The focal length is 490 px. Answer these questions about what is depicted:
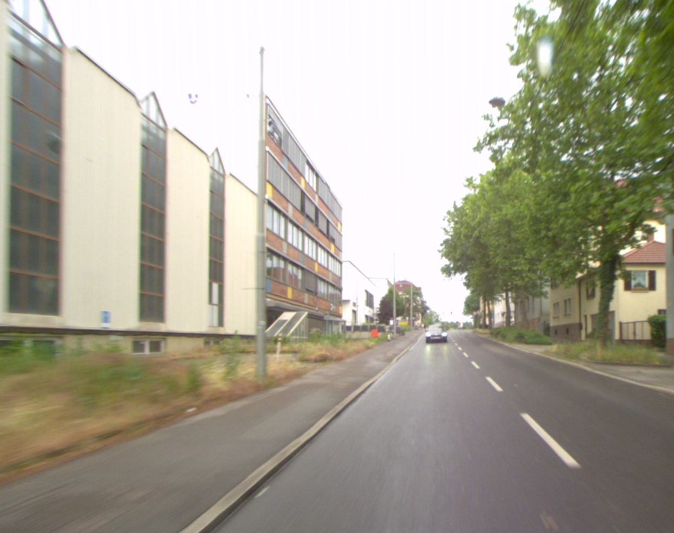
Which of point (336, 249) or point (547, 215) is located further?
point (336, 249)

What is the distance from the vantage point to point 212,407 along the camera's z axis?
9495 mm

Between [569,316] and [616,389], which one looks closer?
[616,389]

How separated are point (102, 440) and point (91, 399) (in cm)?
114

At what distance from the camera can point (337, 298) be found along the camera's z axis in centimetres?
5712

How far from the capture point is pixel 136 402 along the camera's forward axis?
7923 mm

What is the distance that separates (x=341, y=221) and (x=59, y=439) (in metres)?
54.5

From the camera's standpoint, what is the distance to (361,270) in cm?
7488

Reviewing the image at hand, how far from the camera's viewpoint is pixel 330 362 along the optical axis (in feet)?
66.6

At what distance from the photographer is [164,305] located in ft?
74.7

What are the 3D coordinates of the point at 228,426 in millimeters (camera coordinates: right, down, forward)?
(-1656, 2589, 8152)

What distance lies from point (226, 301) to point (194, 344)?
13.3 feet

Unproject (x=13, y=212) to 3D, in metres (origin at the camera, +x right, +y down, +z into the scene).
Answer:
(-8.51, -1.30, 15.87)

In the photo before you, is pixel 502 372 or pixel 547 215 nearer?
pixel 502 372

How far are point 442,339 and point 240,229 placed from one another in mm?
18967

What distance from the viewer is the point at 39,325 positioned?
1623 cm

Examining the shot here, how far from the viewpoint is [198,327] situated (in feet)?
82.6

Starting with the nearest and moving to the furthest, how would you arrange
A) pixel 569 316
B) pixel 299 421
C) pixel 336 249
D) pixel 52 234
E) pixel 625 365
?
pixel 299 421 < pixel 625 365 < pixel 52 234 < pixel 569 316 < pixel 336 249

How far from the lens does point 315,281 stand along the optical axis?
47526mm

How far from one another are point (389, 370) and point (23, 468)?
13143 mm

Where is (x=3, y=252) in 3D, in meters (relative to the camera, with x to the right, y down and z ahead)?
(-8.51, -0.21, 15.26)

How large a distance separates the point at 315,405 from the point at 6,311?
9.86 meters

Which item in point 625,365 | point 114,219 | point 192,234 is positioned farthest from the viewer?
point 192,234
